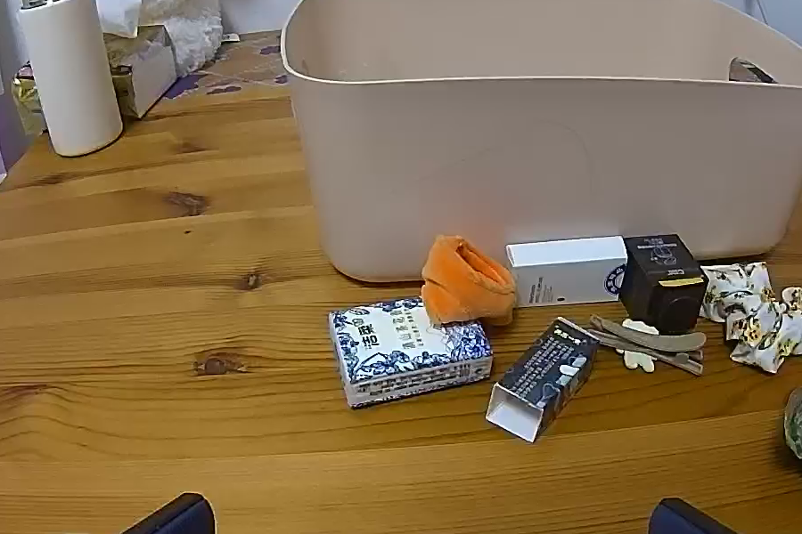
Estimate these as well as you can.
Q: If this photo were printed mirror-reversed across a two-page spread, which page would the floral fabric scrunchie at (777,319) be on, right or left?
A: left
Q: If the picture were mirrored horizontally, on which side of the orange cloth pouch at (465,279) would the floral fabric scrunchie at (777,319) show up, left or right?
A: left
